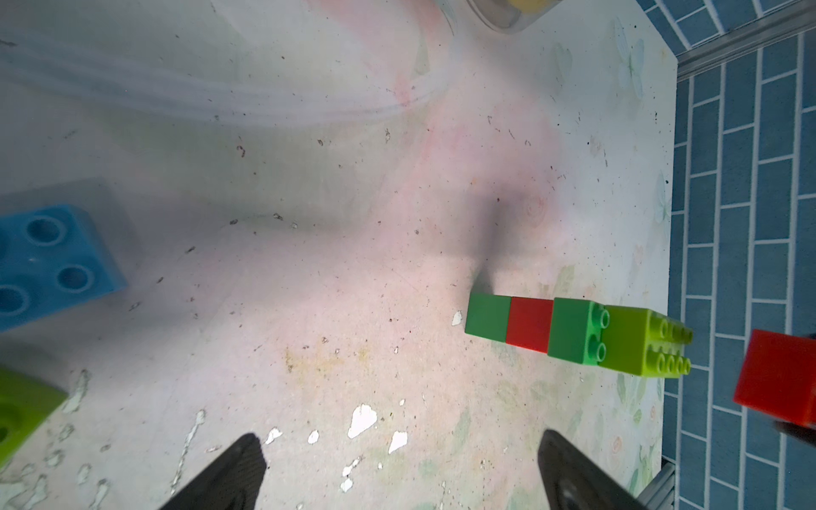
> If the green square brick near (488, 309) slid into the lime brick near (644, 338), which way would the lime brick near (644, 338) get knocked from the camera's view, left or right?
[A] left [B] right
[B]
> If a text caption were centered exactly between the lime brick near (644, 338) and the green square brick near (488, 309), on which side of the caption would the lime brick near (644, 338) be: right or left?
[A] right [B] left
[A]
